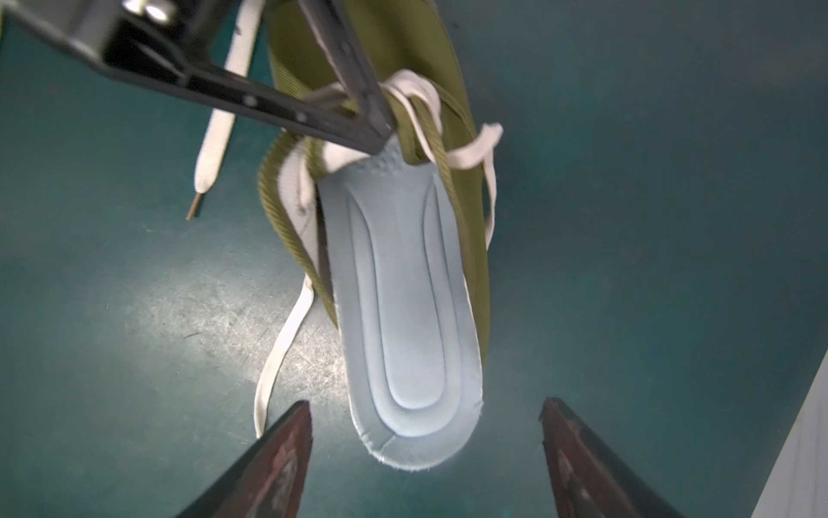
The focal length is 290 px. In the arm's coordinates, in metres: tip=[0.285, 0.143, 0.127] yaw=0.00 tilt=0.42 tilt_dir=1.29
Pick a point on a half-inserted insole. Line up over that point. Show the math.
Half-inserted insole: at (403, 291)
Where the gripper would land: (409, 363)
Gap right in the picture ≈ -0.003 m
Gap up in the picture ≈ 0.031 m
Picture right, in the arm's axes = (cos(yaw), sin(yaw)) = (cos(0.00), sin(0.00)) = (1.000, 0.000)
Picture up, in the arm's axes = (-sin(yaw), cos(yaw)) = (0.000, 1.000)
Move = gap right × picture right + gap up × picture up = -0.003 × (1.000, 0.000) + 0.031 × (0.000, 1.000) = (-0.003, 0.031) m
Goal = tip + move = (0.285, 0.143) + (-0.003, 0.031) = (0.282, 0.174) m
Distance to move = √((-0.003)² + 0.031²) = 0.031 m
Lined up to begin with (within 0.02 m)? 0.031 ≥ 0.02, so no
